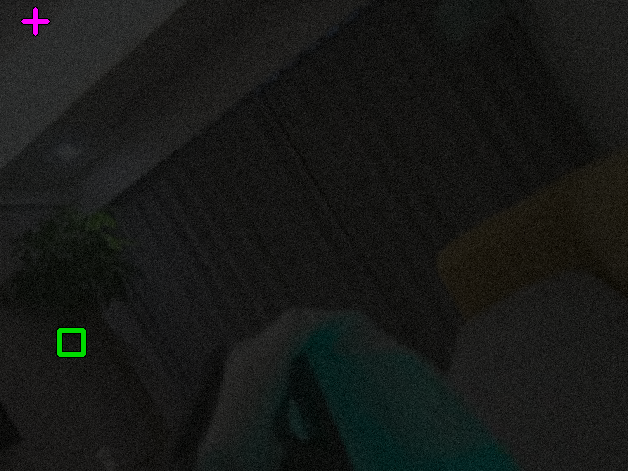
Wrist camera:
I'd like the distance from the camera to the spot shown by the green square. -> 358 cm
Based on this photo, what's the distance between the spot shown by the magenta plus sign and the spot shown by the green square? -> 174 cm
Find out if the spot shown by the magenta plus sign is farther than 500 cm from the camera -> No
